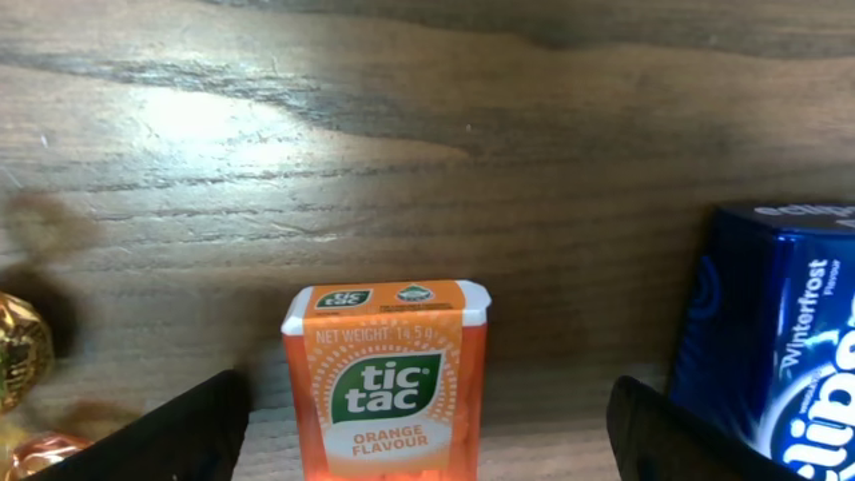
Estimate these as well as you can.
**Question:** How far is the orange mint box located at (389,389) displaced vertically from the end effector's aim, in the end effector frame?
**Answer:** 1.3 centimetres up

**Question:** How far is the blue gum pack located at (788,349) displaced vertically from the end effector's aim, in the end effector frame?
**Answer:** 2.2 centimetres up

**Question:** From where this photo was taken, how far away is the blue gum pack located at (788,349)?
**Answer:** 7.9 centimetres

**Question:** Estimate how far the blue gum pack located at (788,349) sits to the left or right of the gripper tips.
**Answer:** 6.8 centimetres to the right

